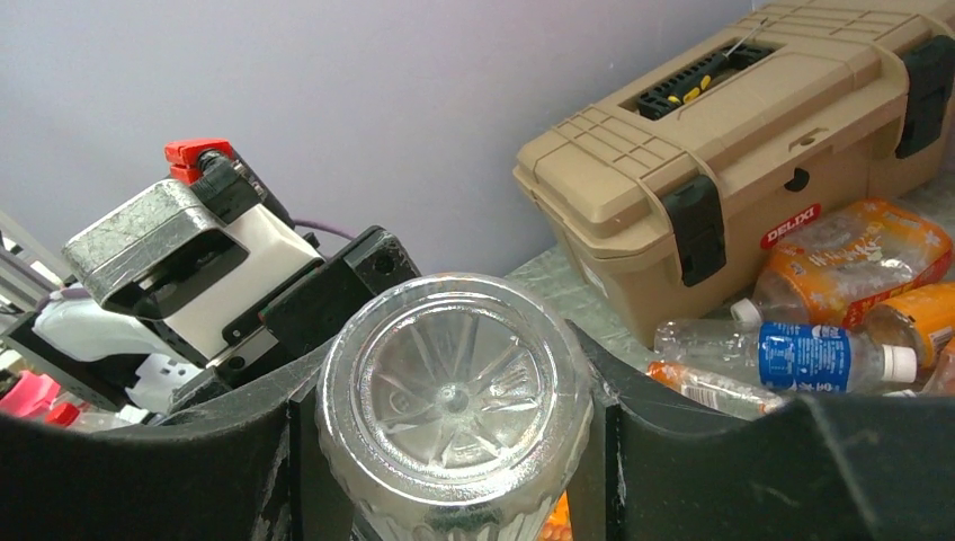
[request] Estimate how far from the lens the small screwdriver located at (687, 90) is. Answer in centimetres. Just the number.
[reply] 53.3
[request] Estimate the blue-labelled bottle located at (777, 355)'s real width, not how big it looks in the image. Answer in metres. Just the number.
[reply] 0.061
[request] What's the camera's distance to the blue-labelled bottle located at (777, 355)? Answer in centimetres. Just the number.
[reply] 44.3
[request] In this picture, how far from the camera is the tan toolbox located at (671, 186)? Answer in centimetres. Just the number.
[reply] 44.7
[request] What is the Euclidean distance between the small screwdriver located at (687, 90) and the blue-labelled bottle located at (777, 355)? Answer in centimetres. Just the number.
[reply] 29.2
